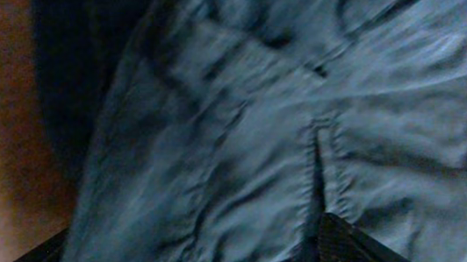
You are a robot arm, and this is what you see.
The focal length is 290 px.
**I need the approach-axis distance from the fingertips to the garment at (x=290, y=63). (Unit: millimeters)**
around 56 mm

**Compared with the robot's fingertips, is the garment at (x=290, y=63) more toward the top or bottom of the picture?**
top

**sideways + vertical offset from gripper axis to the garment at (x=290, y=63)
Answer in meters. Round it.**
right: 0.04 m, then up: 0.04 m

